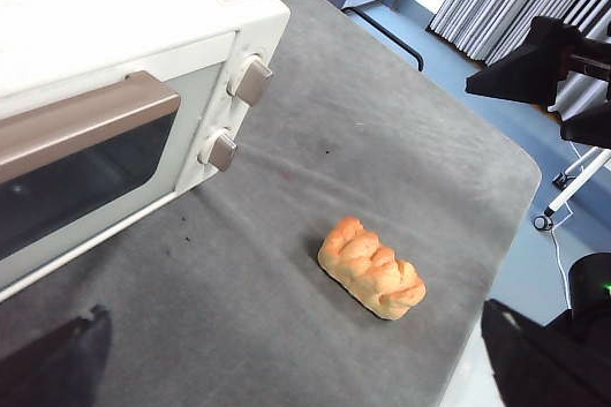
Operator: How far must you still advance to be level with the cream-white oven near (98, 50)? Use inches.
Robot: 6.3 in.
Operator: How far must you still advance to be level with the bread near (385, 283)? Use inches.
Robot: 12.3 in.
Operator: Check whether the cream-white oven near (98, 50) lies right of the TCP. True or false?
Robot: False.
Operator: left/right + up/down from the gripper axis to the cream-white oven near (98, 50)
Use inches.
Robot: 3.9 in left, 1.8 in up.
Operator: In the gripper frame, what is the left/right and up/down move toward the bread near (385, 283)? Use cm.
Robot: 7.8 cm right, 17.3 cm down.
